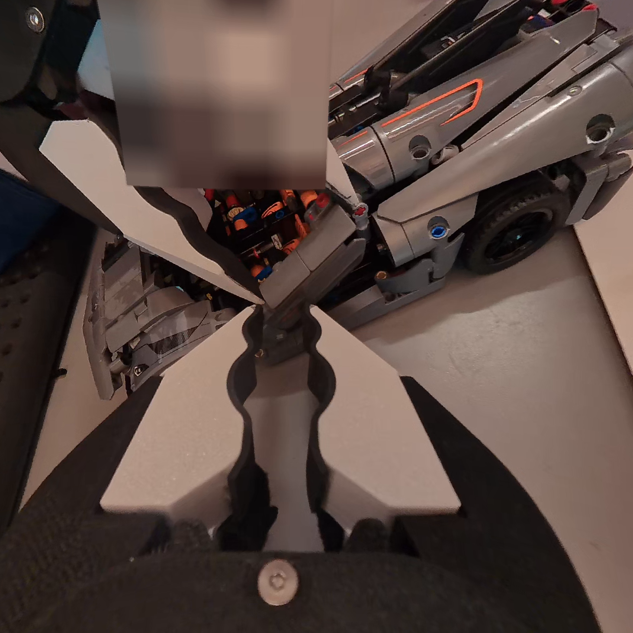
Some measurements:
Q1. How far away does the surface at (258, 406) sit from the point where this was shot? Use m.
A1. 0.184 m.

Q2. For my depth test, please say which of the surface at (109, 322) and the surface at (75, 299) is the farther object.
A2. The surface at (75, 299).

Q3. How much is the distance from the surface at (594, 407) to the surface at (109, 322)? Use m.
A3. 0.227 m.

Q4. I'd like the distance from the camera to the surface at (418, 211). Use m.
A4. 0.146 m.

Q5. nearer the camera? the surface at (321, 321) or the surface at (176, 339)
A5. The surface at (321, 321).

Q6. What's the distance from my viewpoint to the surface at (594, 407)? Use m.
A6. 0.147 m.

